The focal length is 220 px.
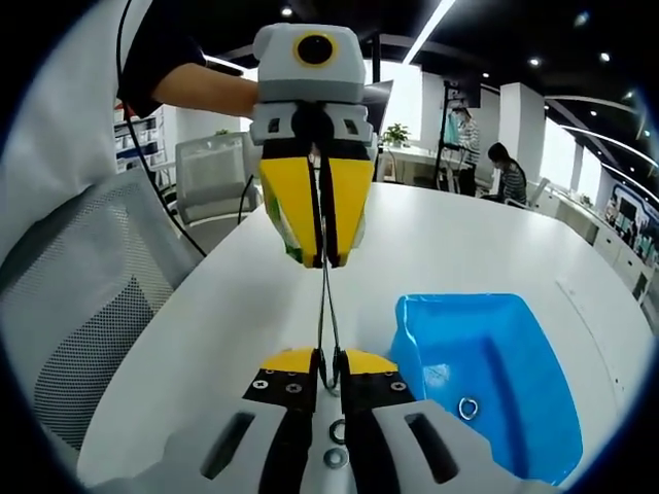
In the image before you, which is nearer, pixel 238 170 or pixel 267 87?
pixel 267 87

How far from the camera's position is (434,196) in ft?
1.821

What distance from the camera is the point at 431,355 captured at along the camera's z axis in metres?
0.149

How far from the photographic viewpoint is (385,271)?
0.832ft

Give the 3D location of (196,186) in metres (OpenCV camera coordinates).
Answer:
(-0.766, -0.367, 1.025)

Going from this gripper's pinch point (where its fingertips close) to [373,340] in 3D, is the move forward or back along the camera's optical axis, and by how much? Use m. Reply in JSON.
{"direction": "forward", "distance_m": 0.044}

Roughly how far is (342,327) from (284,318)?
0.053 metres

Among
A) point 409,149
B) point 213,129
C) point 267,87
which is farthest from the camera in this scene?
point 213,129

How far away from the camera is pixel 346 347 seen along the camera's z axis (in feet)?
0.538

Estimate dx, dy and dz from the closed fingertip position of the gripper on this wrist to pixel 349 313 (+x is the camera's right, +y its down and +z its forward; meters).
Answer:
(0.013, -0.004, 0.071)

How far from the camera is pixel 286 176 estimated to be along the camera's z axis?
0.267 feet

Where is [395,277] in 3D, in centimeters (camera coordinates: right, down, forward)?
(7.5, 3.0, 24.4)

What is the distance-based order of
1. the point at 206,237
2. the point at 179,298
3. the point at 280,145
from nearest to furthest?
the point at 280,145, the point at 179,298, the point at 206,237

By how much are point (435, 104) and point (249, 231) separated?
4.497 meters

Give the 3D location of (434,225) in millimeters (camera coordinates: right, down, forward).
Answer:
(193, -48, 374)

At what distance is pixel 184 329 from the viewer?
6.40 inches

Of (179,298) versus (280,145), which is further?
(179,298)

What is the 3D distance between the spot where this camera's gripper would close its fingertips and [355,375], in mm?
46

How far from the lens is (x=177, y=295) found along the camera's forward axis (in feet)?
0.655

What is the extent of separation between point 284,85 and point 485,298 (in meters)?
0.219

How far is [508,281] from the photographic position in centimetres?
23.1

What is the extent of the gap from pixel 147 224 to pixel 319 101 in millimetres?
240

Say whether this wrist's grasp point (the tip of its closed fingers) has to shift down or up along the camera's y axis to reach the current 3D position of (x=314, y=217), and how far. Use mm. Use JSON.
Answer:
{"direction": "up", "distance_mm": 74}

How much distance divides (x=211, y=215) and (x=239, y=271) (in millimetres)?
1096

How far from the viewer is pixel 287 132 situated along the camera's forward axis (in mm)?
104

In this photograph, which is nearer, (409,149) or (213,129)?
(409,149)

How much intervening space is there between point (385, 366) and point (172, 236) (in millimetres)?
277
